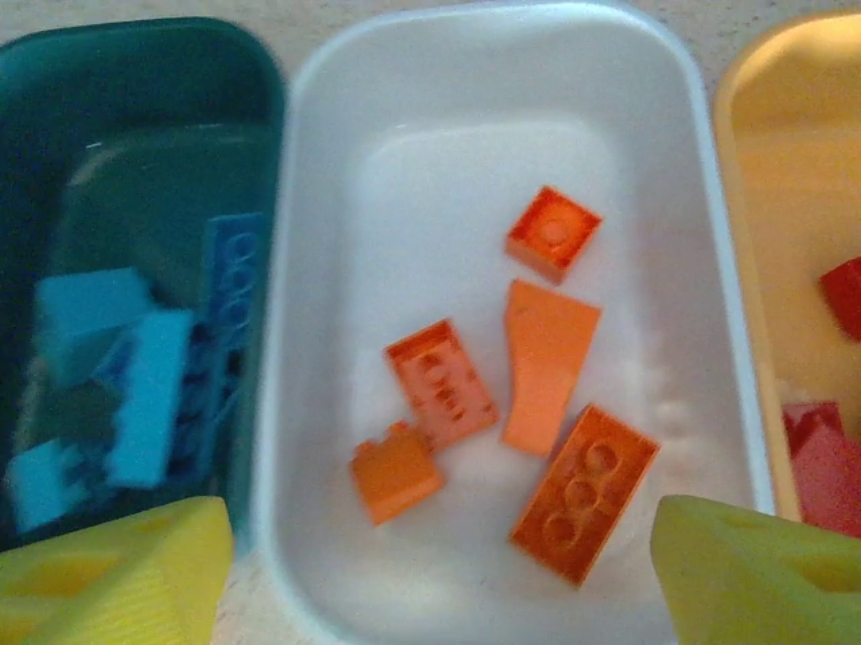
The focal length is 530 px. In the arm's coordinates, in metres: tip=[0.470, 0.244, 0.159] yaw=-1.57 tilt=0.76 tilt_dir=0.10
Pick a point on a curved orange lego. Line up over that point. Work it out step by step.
Curved orange lego: at (552, 325)
Spot straight below the gripper: (469, 503)
Error right in the picture ≈ 0.036 m
Error up in the picture ≈ 0.067 m
Picture right, in the arm's axes = (cos(yaw), sin(yaw)) = (cos(-1.57), sin(-1.57)) = (0.001, -1.000)
Picture up, in the arm's axes = (-sin(yaw), cos(yaw)) = (1.000, 0.001)
Move = error right * picture right + error up * picture up = 0.036 * (0.001, -1.000) + 0.067 * (1.000, 0.001) = (0.067, -0.036) m
Target = tip + move = (0.470, 0.244) + (0.067, -0.036) = (0.537, 0.208) m
Distance to move = sqrt(0.067^2 + (-0.036)^2) = 0.076 m
Lined up before the move (within 0.02 m)? 0.076 >= 0.02, so no
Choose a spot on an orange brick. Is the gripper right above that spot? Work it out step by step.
Orange brick: at (563, 530)
Spot straight below the gripper: (469, 503)
Error right in the picture ≈ 0.036 m
Error up in the picture ≈ -0.009 m
Picture right, in the arm's axes = (cos(yaw), sin(yaw)) = (cos(-1.57), sin(-1.57)) = (0.001, -1.000)
Picture up, in the arm's axes = (-sin(yaw), cos(yaw)) = (1.000, 0.001)
Move = error right * picture right + error up * picture up = 0.036 * (0.001, -1.000) + (-0.009) * (1.000, 0.001) = (-0.009, -0.036) m
Target = tip + move = (0.470, 0.244) + (-0.009, -0.036) = (0.461, 0.208) m
Distance to move = sqrt((-0.009)^2 + (-0.036)^2) = 0.037 m
Lined up (within 0.02 m)? 0.037 >= 0.02, so no
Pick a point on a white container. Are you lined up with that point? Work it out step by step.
White container: at (435, 117)
Spot straight below the gripper: (469, 503)
Error right in the picture ≈ -0.011 m
Error up in the picture ≈ 0.180 m
Picture right, in the arm's axes = (cos(yaw), sin(yaw)) = (cos(-1.57), sin(-1.57)) = (0.001, -1.000)
Picture up, in the arm's axes = (-sin(yaw), cos(yaw)) = (1.000, 0.001)
Move = error right * picture right + error up * picture up = -0.011 * (0.001, -1.000) + 0.180 * (1.000, 0.001) = (0.180, 0.011) m
Target = tip + move = (0.470, 0.244) + (0.180, 0.011) = (0.650, 0.255) m
Distance to move = sqrt(0.180^2 + 0.011^2) = 0.180 m
Lined up (within 0.02 m)? 0.180 >= 0.02, so no
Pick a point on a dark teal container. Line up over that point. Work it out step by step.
Dark teal container: at (141, 128)
Spot straight below the gripper: (469, 503)
Error right in the picture ≈ -0.168 m
Error up in the picture ≈ 0.190 m
Picture right, in the arm's axes = (cos(yaw), sin(yaw)) = (cos(-1.57), sin(-1.57)) = (0.001, -1.000)
Picture up, in the arm's axes = (-sin(yaw), cos(yaw)) = (1.000, 0.001)
Move = error right * picture right + error up * picture up = -0.168 * (0.001, -1.000) + 0.190 * (1.000, 0.001) = (0.190, 0.168) m
Target = tip + move = (0.470, 0.244) + (0.190, 0.168) = (0.660, 0.412) m
Distance to move = sqrt(0.190^2 + 0.168^2) = 0.254 m
Lined up before the move (within 0.02 m)? 0.254 >= 0.02, so no
